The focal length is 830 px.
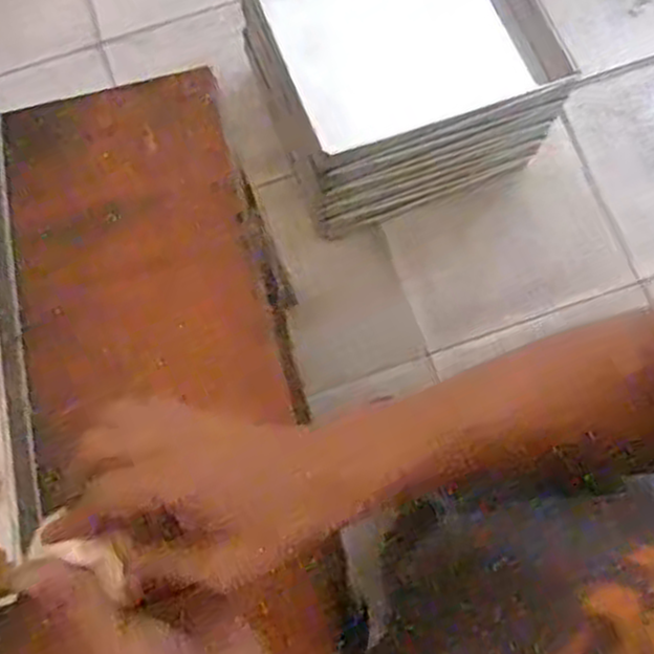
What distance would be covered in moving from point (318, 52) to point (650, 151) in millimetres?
718

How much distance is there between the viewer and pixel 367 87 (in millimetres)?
1288

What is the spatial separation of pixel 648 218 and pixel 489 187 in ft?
1.046

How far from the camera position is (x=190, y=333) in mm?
754

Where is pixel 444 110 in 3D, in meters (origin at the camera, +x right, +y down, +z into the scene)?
(0.181, -0.332, 1.244)

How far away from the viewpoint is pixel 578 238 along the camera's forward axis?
1510 mm

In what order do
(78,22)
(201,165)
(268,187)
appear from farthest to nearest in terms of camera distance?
(78,22)
(268,187)
(201,165)

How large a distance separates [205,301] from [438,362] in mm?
864

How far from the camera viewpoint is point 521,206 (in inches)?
59.38

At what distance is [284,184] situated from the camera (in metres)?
1.485

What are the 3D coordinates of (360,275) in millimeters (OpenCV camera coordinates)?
(61, -99, 1529)

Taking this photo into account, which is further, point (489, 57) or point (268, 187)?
point (268, 187)

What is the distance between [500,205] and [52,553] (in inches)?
49.80

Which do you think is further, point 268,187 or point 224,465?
point 268,187

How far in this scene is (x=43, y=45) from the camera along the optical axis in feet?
5.432

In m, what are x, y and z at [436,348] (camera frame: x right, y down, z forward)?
(0.202, 0.034, 1.548)

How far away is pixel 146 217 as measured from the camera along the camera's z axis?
0.741m

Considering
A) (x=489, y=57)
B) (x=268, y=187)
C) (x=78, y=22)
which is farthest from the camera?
(x=78, y=22)

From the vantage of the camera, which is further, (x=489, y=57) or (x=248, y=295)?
(x=489, y=57)

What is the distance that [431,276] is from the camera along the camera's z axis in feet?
5.026

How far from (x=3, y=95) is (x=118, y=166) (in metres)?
0.994

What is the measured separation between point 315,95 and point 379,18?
0.621 ft

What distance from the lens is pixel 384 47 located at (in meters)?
1.302
